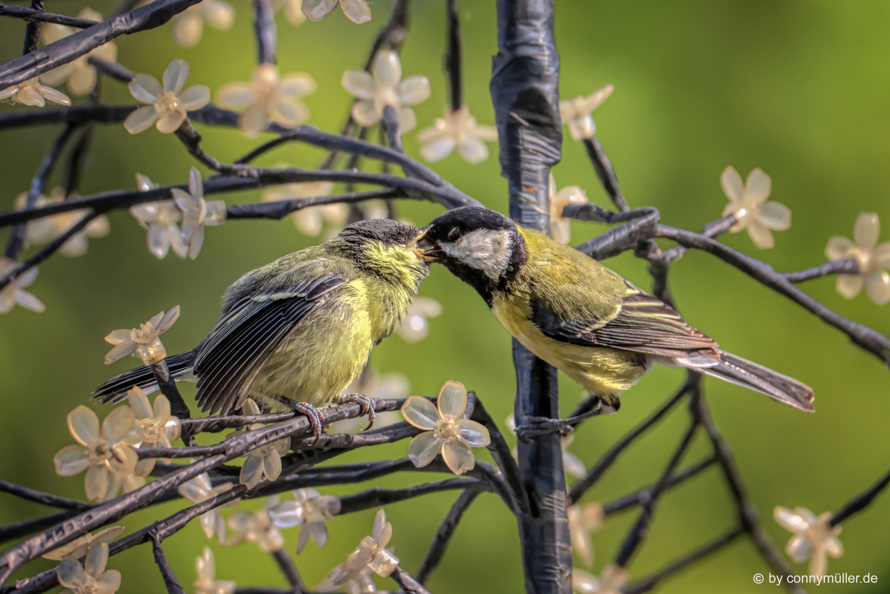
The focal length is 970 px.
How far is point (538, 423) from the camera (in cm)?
25.0
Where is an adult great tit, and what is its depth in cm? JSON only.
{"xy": [584, 311], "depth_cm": 31.1}
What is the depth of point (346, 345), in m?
0.273
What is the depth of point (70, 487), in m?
0.383
